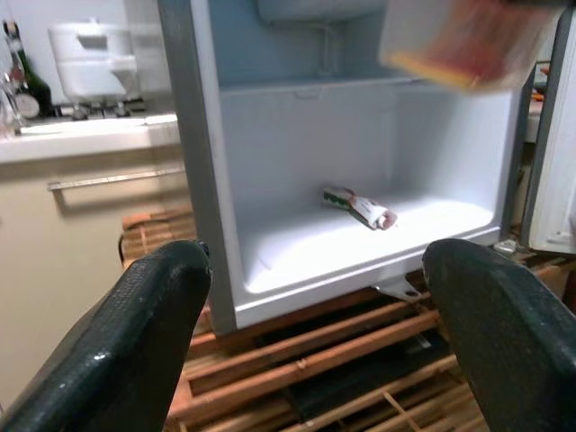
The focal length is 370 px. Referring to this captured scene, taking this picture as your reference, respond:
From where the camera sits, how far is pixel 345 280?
0.403 metres

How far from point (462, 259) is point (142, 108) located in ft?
2.772

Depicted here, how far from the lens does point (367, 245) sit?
44.9 centimetres

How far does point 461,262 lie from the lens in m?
0.086

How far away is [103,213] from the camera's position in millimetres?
705

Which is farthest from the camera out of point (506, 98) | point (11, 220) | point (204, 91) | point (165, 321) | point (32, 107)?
point (32, 107)

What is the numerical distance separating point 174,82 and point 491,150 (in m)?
0.388

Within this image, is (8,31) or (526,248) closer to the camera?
(526,248)

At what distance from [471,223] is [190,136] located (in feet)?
1.244

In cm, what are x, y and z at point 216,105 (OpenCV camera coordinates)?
(-6.1, -8.8, 29.3)

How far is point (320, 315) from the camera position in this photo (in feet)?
1.321

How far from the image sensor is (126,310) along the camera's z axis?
0.206ft

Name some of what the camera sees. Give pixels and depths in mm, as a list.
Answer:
- packet [360,208]: 507 mm
- fridge floor [314,247]: 451 mm

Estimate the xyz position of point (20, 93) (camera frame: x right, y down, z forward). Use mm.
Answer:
(-656, -295, 878)

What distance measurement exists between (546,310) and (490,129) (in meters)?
0.461

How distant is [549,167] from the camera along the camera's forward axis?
0.409 m

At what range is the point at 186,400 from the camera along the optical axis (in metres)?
0.288

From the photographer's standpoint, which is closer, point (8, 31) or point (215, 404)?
point (215, 404)
